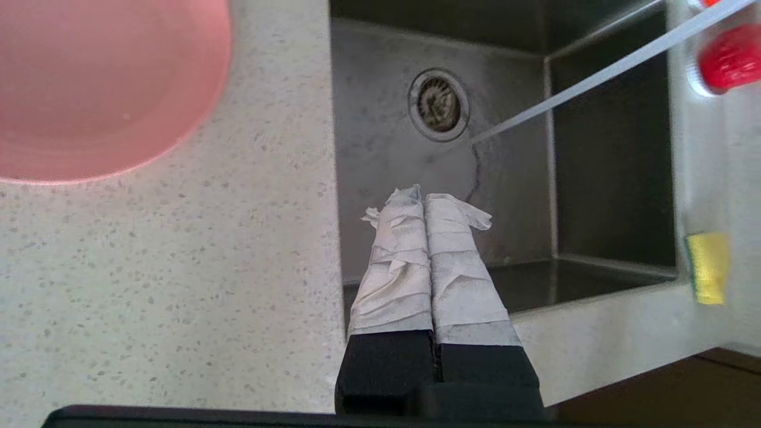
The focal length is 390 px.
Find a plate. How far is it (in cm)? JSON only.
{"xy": [101, 83], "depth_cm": 23.8}
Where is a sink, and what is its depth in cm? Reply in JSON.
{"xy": [380, 137], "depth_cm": 57.6}
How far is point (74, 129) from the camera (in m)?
0.229
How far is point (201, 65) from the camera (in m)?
0.251
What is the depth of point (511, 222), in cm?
67.9
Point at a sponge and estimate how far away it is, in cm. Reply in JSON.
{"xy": [707, 267], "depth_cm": 51.3}
